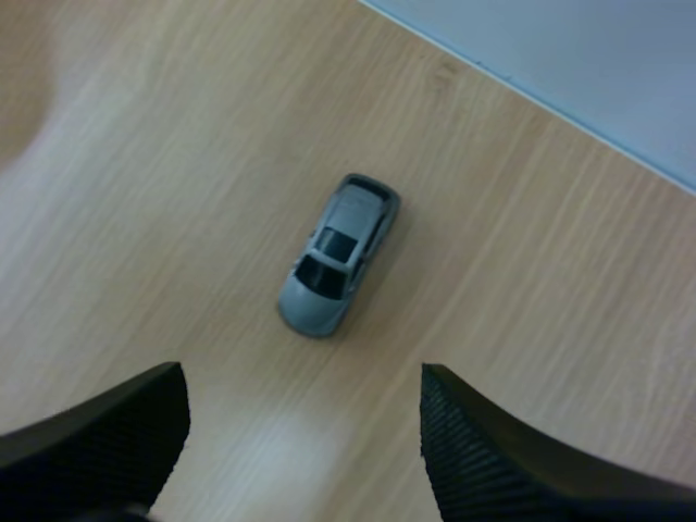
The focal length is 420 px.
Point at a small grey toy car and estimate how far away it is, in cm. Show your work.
Location: (324, 277)
Edge pixels: (298, 331), (375, 180)
Size in the image = sqrt((375 - 298)^2 + (331 - 180)^2) = 169 px
Physical size ≈ 6.5 cm
Distance = focal length * physical size / size in the image = 420 * 6.5 / 169 = 16.2 cm
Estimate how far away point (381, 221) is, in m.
0.159
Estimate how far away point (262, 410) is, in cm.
17.3
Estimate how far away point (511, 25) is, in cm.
17.5
